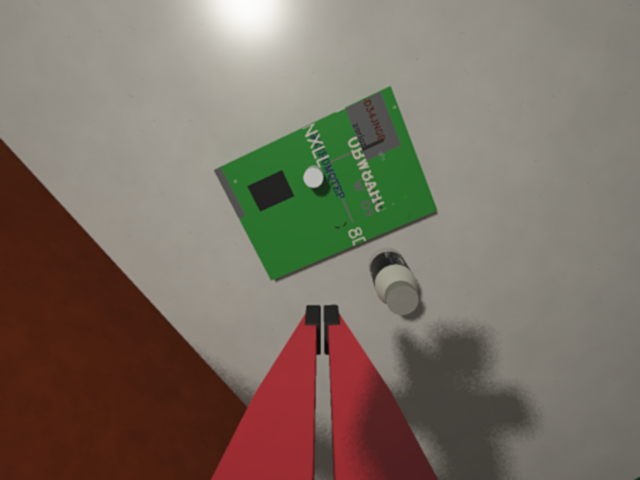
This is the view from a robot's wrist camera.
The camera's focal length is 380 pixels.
If I'm looking through this camera, how far away is the book @ <348, 196>? (Unit: cm) Number only. 42
Estimate depth: point <379, 66>. (Unit: cm) Number only. 40
Estimate the distance between the camera and point <51, 416>. (Unit: cm) Number only. 54
Estimate how far from the lens the bottle @ <393, 281> is. (Unit: cm) Number only. 37
